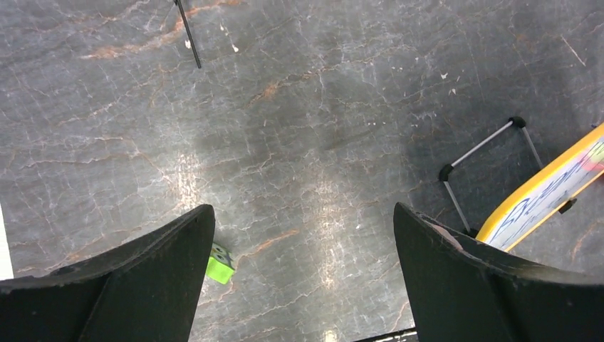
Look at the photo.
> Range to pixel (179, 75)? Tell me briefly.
Measured from the camera, pixel (179, 75) is 32 cm away.
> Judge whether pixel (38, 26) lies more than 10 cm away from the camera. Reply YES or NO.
YES.
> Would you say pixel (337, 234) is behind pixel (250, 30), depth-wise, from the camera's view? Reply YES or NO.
YES.
